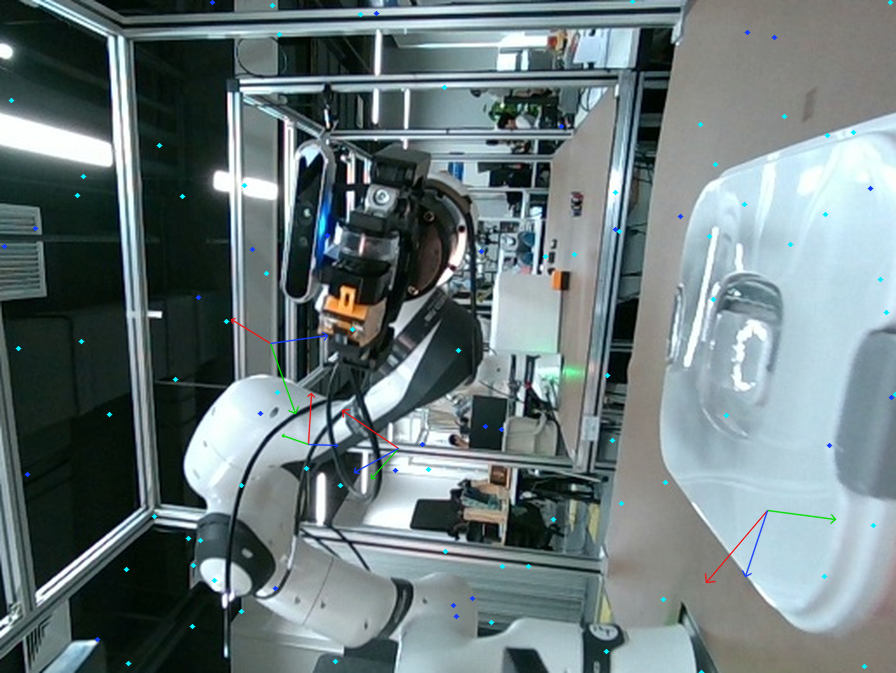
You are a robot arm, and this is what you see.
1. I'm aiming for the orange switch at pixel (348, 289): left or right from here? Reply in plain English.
Right, I think.
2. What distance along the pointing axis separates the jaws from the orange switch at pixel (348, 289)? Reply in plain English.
Around 30.6 cm forward.
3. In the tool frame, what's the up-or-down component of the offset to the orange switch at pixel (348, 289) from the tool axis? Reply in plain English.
Looks like 11.1 cm up.
